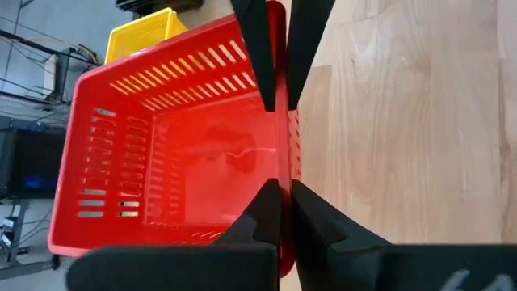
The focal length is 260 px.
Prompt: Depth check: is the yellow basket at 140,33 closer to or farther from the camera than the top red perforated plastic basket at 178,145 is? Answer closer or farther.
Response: farther

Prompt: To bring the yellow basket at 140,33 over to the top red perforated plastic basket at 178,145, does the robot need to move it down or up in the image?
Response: down

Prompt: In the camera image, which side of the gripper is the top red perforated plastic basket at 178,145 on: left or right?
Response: left

